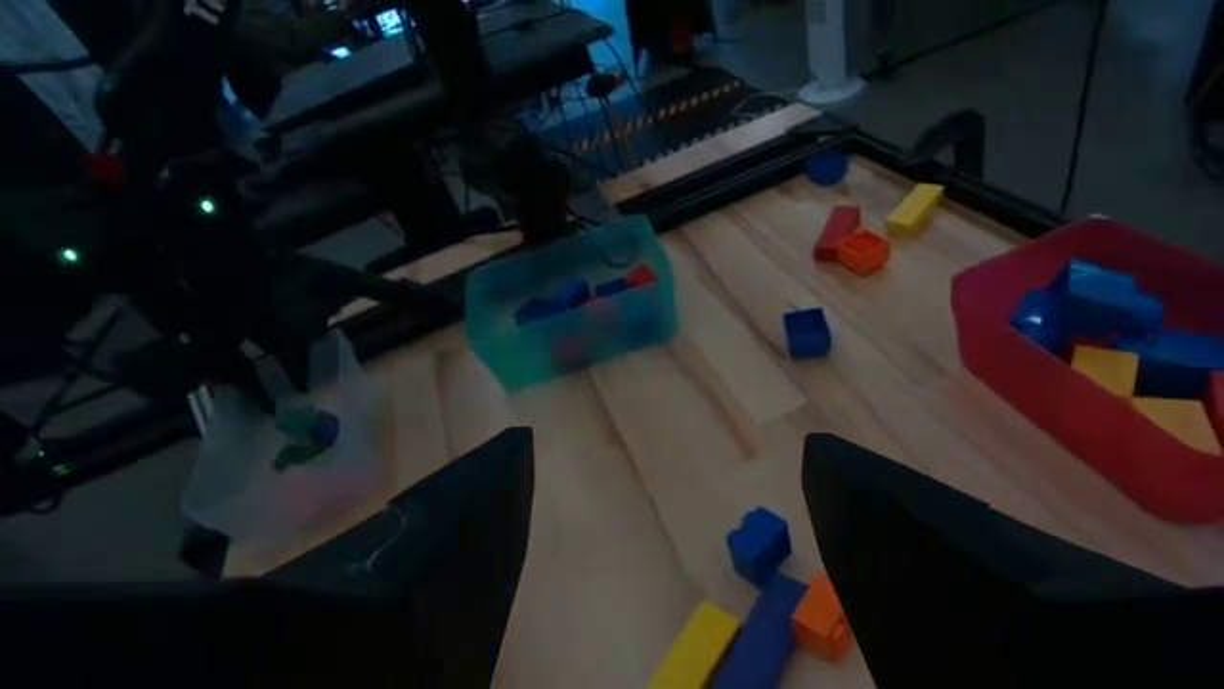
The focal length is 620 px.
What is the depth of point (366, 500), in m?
0.507
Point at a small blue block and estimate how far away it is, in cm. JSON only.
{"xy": [758, 542], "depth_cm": 34.8}
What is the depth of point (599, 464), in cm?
46.8
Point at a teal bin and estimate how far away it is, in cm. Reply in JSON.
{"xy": [618, 324], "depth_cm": 53.7}
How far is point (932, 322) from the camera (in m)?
0.483
